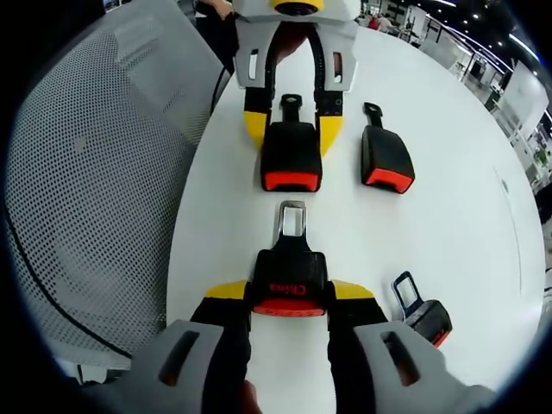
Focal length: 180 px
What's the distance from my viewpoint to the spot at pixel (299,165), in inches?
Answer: 5.8 inches
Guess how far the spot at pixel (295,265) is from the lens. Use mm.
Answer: 122 millimetres
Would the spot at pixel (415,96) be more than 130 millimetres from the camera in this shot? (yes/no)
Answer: yes
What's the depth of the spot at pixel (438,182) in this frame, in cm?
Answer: 17.9 centimetres
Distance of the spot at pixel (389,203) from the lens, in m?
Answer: 0.164 metres
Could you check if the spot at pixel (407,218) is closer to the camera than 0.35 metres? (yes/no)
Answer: yes
